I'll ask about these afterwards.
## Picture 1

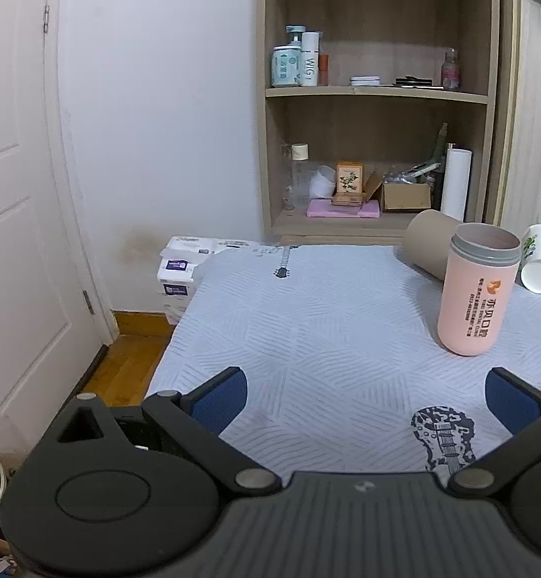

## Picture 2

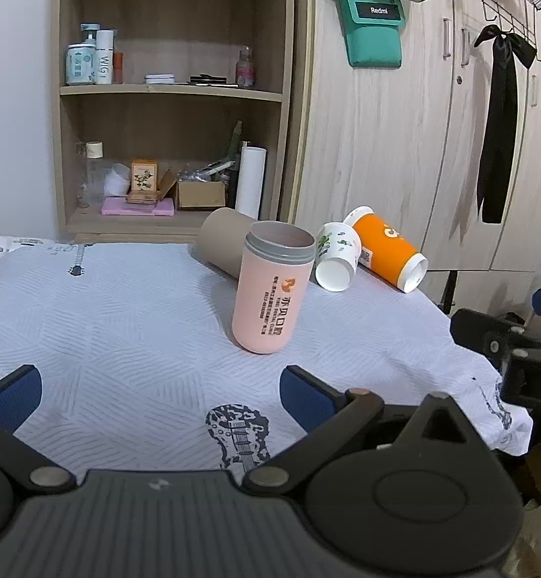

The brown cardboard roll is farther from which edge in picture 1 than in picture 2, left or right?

left

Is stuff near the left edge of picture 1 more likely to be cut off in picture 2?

yes

